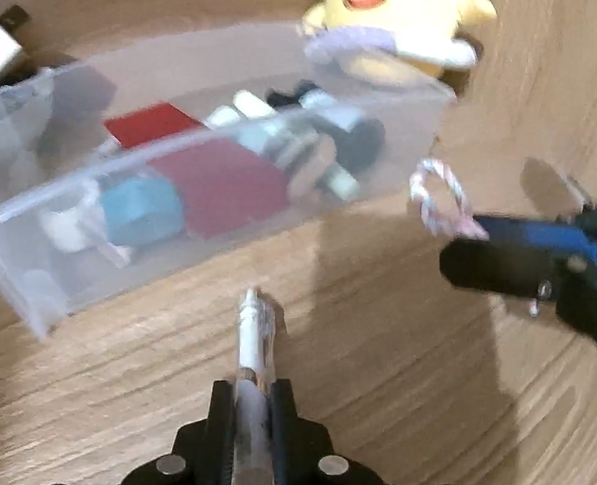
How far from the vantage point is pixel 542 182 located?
0.30m

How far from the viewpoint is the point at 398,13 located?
29.5cm

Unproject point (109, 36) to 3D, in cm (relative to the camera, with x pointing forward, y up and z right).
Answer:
(29.6, 21.0, -17.4)

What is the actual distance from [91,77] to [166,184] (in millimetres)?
154

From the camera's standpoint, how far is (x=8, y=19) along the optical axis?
0.669 ft

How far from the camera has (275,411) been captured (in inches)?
3.87

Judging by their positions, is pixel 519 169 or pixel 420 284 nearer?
pixel 420 284

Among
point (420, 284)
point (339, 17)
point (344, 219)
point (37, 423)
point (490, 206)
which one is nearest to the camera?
point (37, 423)

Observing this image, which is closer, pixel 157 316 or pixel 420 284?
pixel 157 316

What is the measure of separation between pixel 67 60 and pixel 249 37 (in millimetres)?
179

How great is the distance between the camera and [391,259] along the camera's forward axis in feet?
0.68

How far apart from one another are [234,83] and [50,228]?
0.724ft

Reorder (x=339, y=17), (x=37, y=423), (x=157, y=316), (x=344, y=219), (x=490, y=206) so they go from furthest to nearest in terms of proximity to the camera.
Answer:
(x=339, y=17) > (x=490, y=206) > (x=344, y=219) > (x=157, y=316) > (x=37, y=423)

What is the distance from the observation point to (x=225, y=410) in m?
0.10

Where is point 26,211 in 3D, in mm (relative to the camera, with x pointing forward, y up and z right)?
(108, 14, -94)

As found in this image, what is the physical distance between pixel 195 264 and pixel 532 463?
19.5 cm

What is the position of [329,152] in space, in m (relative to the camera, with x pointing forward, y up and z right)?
(0.186, 0.045, 0.016)

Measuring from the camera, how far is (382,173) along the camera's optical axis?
0.23m

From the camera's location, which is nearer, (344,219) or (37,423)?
(37,423)

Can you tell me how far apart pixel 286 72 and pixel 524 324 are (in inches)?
10.68

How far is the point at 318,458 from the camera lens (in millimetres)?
78

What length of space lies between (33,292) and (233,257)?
102 millimetres

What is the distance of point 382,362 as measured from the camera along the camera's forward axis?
0.527ft
